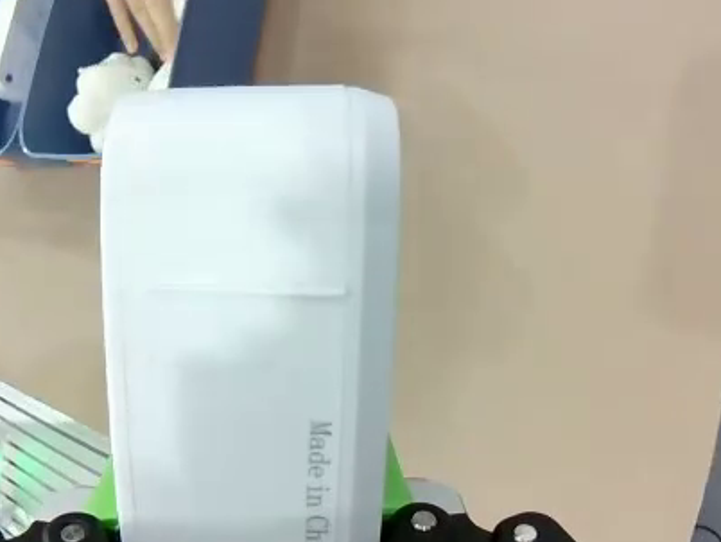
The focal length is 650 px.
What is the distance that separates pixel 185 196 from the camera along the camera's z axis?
0.09 meters

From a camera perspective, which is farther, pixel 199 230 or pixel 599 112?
pixel 599 112

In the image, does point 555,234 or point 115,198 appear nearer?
point 115,198

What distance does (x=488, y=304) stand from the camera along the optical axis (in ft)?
1.32

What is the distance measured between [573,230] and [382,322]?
31.4 cm

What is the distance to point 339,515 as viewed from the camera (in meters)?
0.10

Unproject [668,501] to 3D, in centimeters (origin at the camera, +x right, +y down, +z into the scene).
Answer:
(18.0, 13.2, 33.3)

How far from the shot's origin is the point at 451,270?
416 mm

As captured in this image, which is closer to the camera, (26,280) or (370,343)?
(370,343)

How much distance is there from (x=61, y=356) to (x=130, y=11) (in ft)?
1.13

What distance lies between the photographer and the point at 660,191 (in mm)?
355

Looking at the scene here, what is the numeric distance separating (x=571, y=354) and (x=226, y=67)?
1.065ft

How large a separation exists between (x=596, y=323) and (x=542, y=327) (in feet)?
0.11

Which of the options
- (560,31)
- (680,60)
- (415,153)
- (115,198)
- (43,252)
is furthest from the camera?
(43,252)

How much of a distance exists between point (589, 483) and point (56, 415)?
73.3 centimetres

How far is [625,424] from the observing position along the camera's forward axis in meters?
0.35

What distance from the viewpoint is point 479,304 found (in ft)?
1.33

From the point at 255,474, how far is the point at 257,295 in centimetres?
2.8

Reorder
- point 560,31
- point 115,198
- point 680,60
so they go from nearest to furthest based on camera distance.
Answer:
point 115,198, point 680,60, point 560,31

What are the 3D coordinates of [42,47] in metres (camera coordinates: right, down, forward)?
(-0.289, -0.207, 0.522)

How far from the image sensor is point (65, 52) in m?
0.54

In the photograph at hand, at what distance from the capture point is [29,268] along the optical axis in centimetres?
64.7

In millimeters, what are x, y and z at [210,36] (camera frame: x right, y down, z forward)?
(-110, -175, 454)
